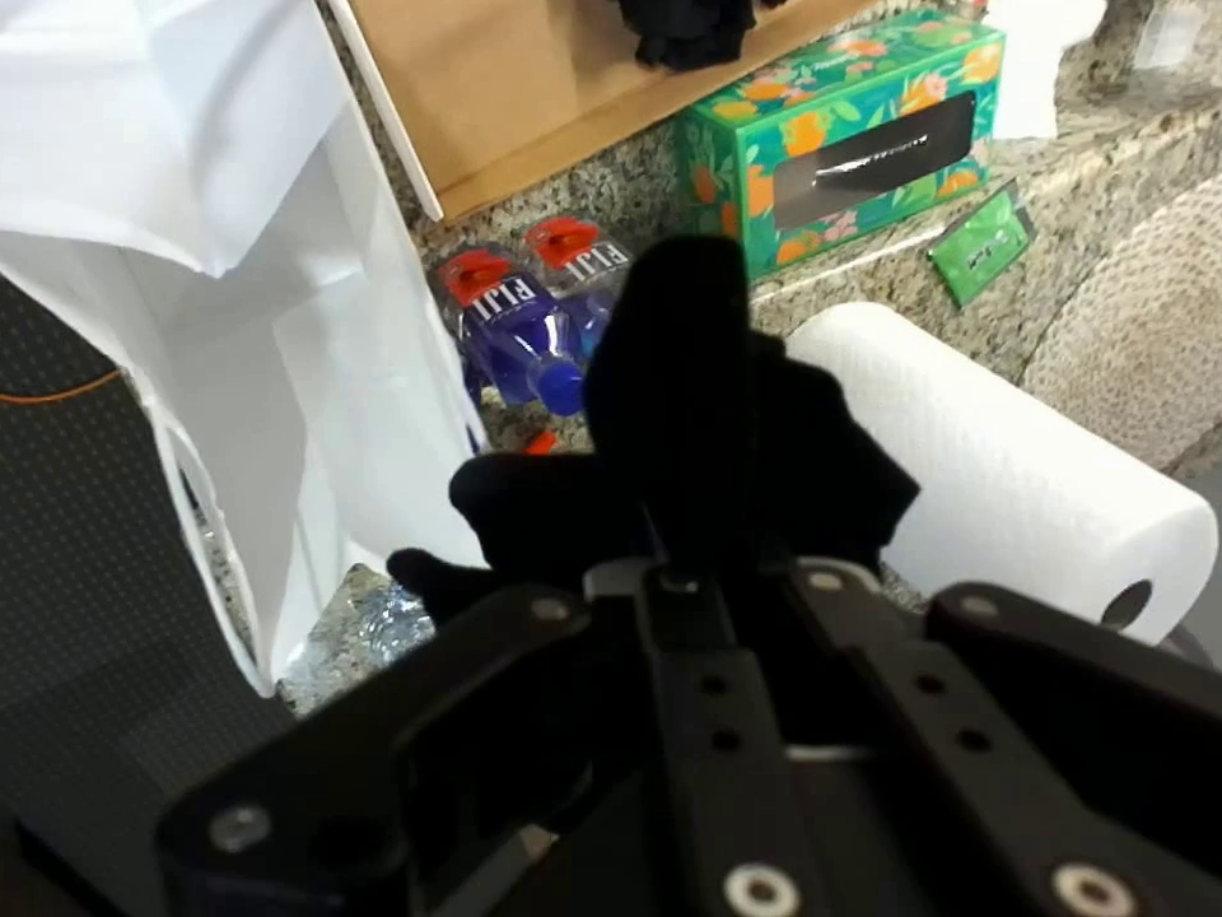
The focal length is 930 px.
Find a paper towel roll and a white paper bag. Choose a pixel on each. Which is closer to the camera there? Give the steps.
Paper towel roll: at (1043, 517), depth ≈ 52.7 cm
White paper bag: at (177, 201), depth ≈ 30.1 cm
Compare the depths: 30.1 < 52.7
Closer to the camera: white paper bag
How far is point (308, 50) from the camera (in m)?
0.317
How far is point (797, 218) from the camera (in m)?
0.675
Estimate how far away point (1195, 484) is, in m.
1.111
